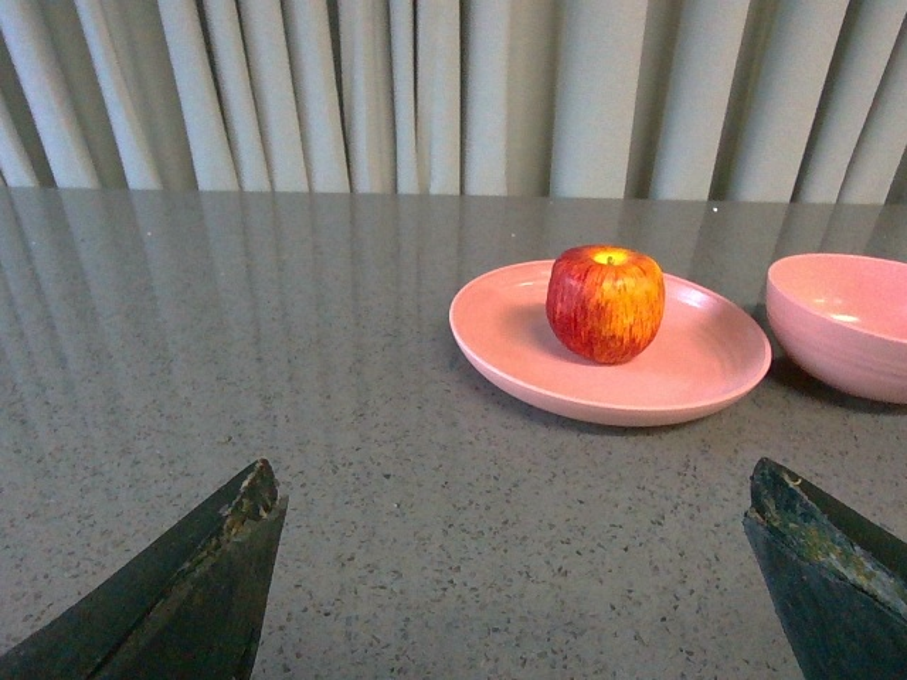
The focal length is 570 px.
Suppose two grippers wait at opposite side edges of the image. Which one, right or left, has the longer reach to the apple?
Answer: left
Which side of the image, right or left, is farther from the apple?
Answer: left
